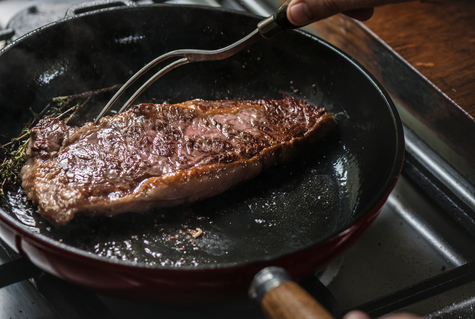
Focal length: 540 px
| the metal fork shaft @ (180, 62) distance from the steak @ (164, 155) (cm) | 7 |
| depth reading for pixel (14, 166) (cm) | 36 |
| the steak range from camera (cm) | 37 |
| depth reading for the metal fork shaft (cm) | 39 |
